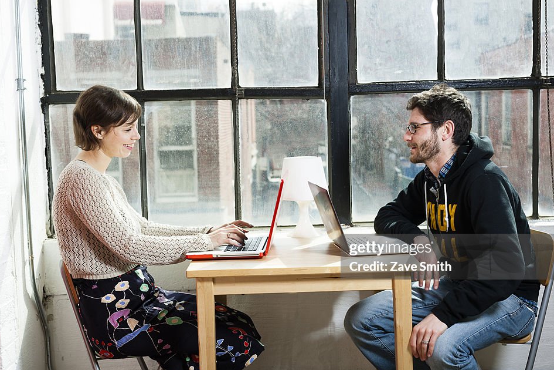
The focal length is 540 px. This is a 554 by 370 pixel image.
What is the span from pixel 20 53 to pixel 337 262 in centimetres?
172

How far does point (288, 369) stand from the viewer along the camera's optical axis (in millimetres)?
2706

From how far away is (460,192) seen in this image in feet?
6.94

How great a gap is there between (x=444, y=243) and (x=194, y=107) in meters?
1.39

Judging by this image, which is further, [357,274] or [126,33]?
[126,33]

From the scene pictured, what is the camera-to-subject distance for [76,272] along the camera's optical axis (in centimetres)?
205

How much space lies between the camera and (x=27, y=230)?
2.50 metres

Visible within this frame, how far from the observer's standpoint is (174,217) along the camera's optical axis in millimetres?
2806

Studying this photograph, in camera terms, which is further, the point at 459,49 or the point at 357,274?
the point at 459,49

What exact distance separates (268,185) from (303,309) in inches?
25.6

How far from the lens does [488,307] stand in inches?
77.7

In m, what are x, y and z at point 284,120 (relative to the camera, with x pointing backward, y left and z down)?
(-2.77, -0.04, -0.33)

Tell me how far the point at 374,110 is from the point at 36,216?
1750 mm

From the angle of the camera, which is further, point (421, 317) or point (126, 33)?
point (126, 33)

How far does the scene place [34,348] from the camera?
2545mm

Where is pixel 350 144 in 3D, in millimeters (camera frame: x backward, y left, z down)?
(-2768, -376, -206)

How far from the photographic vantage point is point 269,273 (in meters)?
1.88

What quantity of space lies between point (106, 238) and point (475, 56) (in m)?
1.99

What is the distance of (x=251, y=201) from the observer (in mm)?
2811

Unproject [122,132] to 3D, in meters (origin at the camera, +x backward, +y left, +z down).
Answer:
(-2.17, 0.62, -0.21)

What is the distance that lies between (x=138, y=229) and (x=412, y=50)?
1612 millimetres
